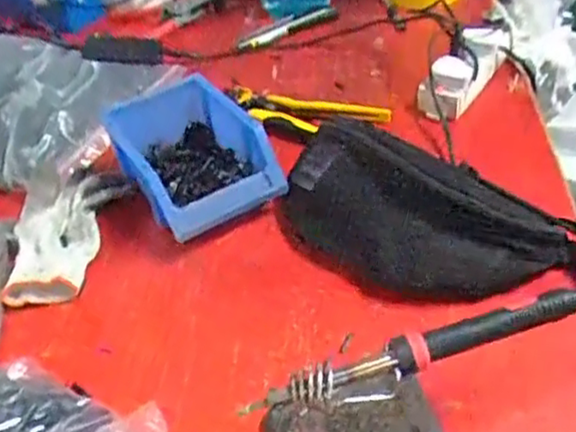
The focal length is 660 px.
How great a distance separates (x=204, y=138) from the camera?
2.417 feet

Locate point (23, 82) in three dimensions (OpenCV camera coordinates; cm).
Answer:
(-31.3, -15.8, 79.6)

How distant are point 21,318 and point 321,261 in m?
0.27

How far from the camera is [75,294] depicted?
59.5 cm

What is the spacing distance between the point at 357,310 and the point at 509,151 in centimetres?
33.6

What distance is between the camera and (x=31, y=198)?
2.222 feet

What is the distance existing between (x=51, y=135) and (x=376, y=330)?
1.386ft

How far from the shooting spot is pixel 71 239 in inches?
25.55

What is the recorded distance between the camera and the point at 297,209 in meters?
0.62

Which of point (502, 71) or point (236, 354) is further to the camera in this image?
point (502, 71)

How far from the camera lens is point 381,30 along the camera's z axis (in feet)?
2.88

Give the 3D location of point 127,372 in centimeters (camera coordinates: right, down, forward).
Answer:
(-12.7, 12.4, 53.1)

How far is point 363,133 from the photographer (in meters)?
0.59

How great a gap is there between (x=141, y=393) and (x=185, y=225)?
15.7 centimetres

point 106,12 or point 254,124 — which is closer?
point 254,124

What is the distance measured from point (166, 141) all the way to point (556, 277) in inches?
16.65

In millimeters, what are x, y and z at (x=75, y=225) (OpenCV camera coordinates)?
(-208, 9, 654)

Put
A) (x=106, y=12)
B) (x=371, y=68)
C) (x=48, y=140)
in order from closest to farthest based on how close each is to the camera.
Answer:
(x=48, y=140)
(x=371, y=68)
(x=106, y=12)

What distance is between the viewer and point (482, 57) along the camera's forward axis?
79.3 cm

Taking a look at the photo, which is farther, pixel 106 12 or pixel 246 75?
pixel 106 12

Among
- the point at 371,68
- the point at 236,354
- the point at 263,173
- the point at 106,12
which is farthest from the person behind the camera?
the point at 106,12

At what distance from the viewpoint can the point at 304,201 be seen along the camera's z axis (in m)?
0.62

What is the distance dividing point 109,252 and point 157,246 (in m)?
0.05
